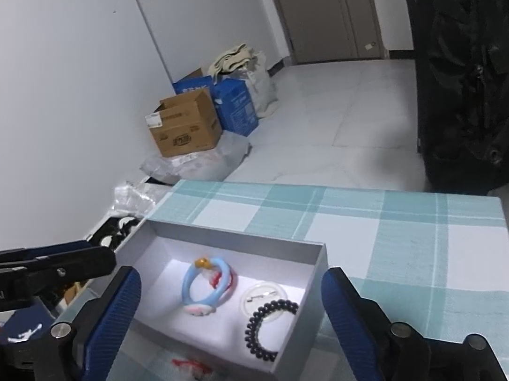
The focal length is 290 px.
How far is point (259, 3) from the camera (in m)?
2.026
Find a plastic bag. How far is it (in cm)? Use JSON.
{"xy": [213, 165], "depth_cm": 115.8}
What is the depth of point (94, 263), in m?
0.154
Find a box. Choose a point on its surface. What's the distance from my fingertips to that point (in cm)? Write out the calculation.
Where the fingertips would meet: at (234, 272), depth: about 12.9 cm
Box: at (184, 125), depth: about 116.1 cm
Ahead = object depth - fingertip depth = 116.1 - 12.9 = 103.2 cm
Right of the fingertips: about -19.7 cm
Down from the fingertips: about -31.8 cm
Straight-line distance = sqrt(ahead^2 + right^2 + down^2) = sqrt(103.2^2 + (-19.7)^2 + (-31.8)^2) = 109.8 cm
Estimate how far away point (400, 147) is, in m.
1.020
